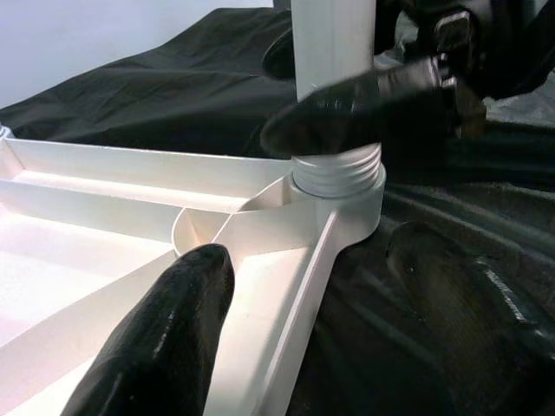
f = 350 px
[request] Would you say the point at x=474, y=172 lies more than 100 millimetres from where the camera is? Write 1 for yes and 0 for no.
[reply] 1
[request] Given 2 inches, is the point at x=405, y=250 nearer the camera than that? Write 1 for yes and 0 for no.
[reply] 0
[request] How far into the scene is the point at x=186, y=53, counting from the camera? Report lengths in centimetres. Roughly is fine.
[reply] 52
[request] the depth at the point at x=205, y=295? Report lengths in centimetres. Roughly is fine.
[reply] 8
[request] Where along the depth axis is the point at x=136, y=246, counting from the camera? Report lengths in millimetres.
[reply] 228
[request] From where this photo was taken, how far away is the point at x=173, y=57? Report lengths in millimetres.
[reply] 515
